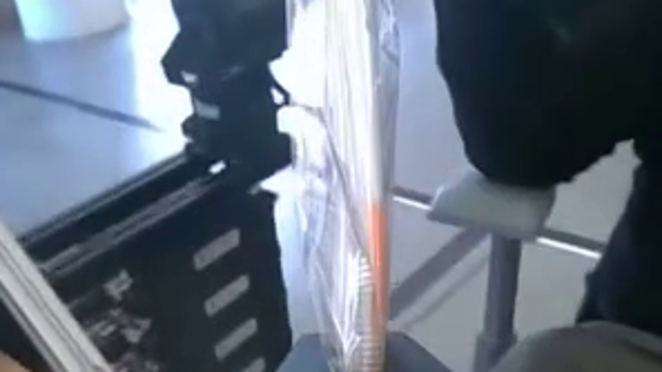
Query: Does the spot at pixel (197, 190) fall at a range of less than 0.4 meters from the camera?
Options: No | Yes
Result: No
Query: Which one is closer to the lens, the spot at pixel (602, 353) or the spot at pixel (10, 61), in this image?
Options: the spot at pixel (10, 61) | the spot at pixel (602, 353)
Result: the spot at pixel (602, 353)
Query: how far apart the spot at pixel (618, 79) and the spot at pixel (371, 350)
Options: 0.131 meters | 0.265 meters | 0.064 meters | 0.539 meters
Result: 0.539 meters
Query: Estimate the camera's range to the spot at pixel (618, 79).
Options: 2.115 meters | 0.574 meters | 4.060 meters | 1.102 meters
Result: 0.574 meters
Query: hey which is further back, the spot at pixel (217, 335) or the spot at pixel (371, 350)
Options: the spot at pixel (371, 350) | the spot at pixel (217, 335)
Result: the spot at pixel (217, 335)
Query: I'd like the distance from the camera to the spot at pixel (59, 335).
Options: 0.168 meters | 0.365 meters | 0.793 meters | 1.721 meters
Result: 0.365 meters
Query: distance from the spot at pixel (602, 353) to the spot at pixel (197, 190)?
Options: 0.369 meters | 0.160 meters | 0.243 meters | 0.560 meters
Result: 0.369 meters
